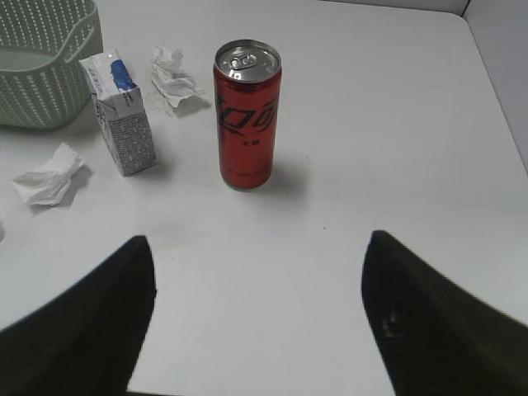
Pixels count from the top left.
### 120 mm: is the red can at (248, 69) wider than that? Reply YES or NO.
NO

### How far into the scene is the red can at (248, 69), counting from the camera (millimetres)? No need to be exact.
Estimated at 312 mm.

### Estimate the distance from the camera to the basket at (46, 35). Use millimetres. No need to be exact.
Looks like 513 mm.

